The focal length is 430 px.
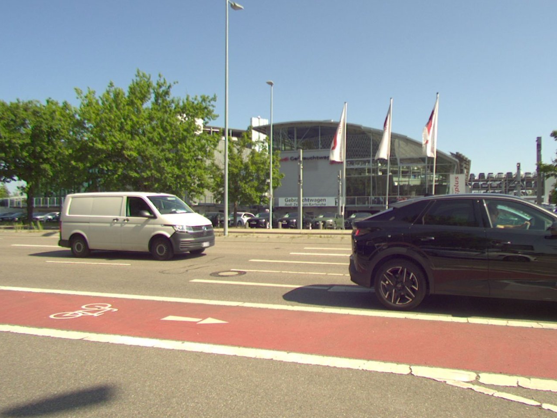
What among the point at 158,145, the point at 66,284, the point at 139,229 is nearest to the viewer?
the point at 66,284

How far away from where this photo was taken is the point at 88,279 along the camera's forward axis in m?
9.70

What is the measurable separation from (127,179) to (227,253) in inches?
988

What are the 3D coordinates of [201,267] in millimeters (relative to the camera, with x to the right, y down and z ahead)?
(-1922, 1440, 11069)

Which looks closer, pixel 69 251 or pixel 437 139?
pixel 69 251

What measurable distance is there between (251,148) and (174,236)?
71.1 feet

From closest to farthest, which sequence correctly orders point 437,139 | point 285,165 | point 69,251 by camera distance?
1. point 69,251
2. point 437,139
3. point 285,165

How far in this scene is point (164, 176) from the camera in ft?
116

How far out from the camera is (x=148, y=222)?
1238cm

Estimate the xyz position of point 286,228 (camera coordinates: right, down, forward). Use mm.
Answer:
(625, 1438, 33852)

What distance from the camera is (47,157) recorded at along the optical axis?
39.7 m

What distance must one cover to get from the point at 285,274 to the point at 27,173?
40731mm

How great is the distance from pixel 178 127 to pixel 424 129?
18.6 metres

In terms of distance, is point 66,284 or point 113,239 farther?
point 113,239

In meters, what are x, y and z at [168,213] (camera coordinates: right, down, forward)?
(-3.25, 0.14, 13.17)

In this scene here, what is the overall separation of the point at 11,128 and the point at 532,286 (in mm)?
46208

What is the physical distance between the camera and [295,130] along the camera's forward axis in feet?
169

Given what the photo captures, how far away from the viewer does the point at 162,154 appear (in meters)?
38.7

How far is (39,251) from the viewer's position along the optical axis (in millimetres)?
16689

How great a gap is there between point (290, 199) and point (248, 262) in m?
39.5

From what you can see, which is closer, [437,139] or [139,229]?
[139,229]

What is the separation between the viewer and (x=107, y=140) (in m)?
33.1

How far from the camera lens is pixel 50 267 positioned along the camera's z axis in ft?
38.8
